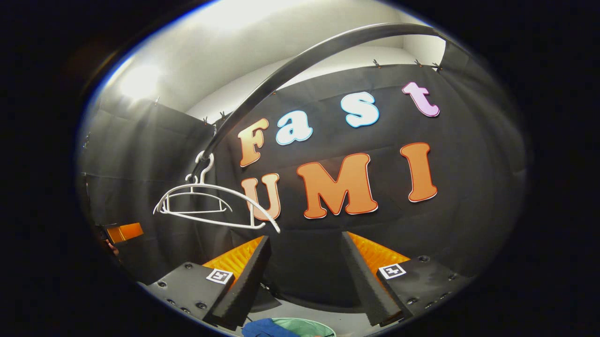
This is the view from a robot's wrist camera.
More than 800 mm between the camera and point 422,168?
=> No.
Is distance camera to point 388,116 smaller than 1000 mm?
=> Yes.
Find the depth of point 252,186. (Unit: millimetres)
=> 913
